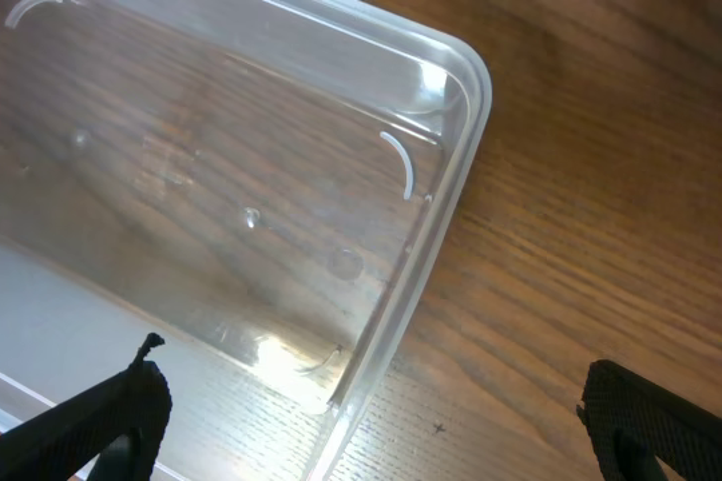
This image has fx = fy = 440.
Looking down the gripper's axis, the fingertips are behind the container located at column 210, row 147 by 176mm.
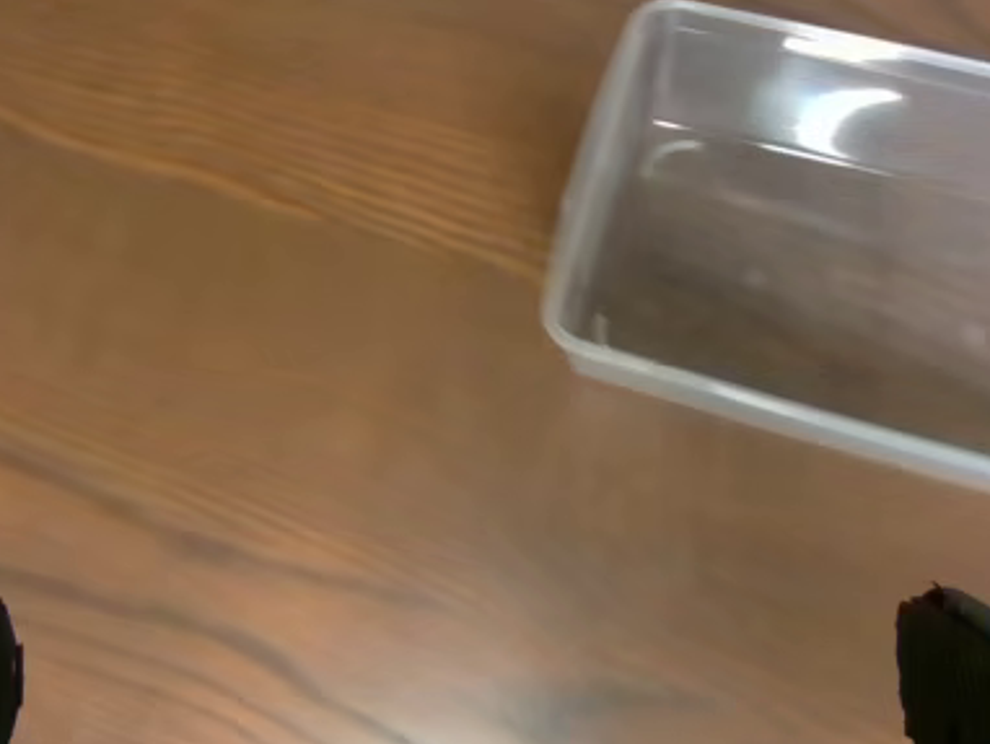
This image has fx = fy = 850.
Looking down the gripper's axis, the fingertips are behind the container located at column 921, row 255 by 366mm.
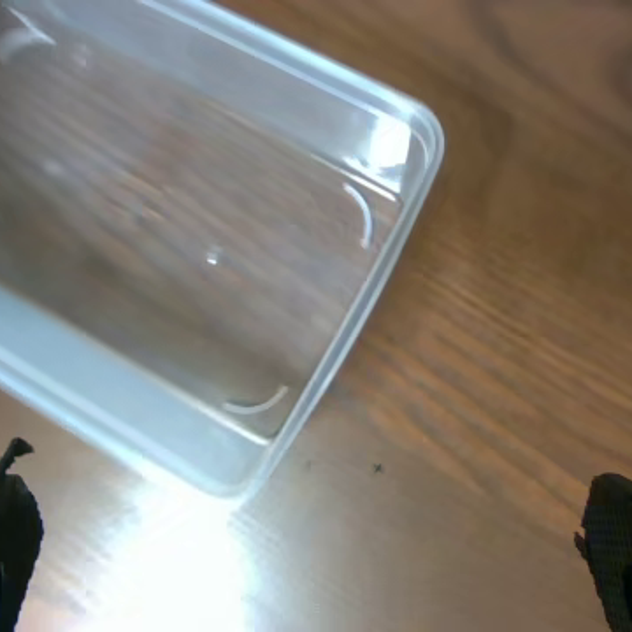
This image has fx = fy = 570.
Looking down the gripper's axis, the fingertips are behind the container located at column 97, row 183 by 281mm.
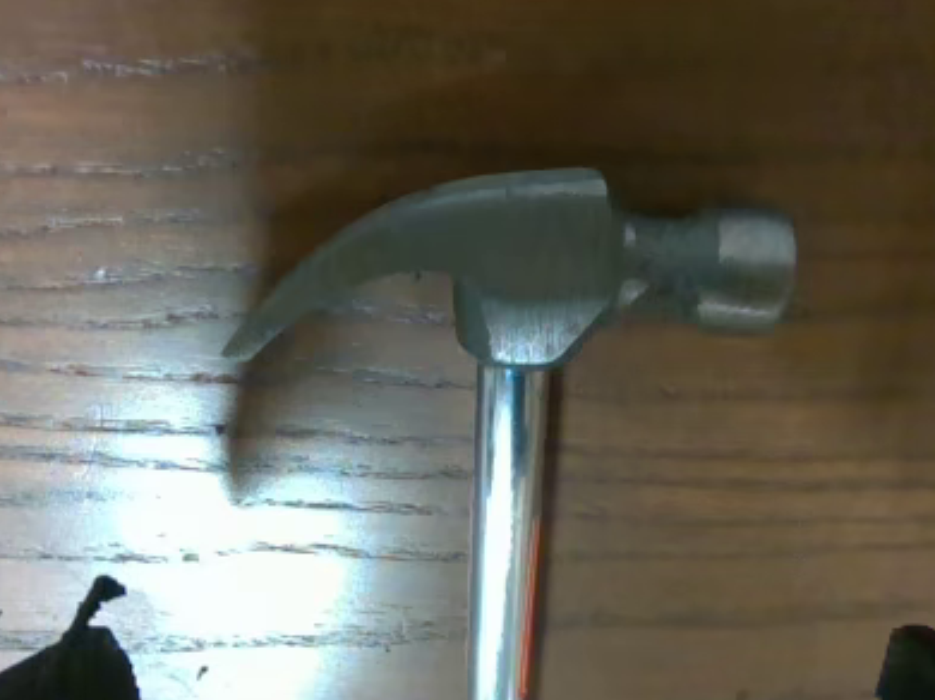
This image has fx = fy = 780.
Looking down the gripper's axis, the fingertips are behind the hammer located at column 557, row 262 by 17mm.
